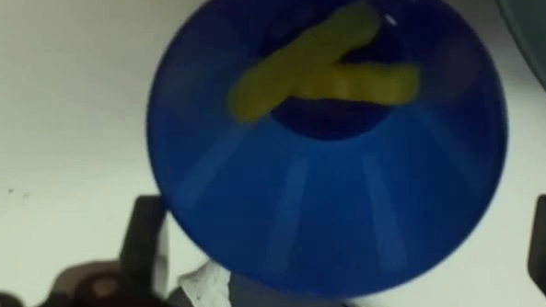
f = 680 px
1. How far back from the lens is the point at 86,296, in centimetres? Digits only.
11.1
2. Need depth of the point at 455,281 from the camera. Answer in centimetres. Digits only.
25.4
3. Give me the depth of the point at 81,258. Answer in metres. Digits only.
0.259
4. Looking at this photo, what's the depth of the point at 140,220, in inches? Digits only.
5.5
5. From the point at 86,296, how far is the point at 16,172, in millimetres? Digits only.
153
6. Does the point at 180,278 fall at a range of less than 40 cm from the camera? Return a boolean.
True
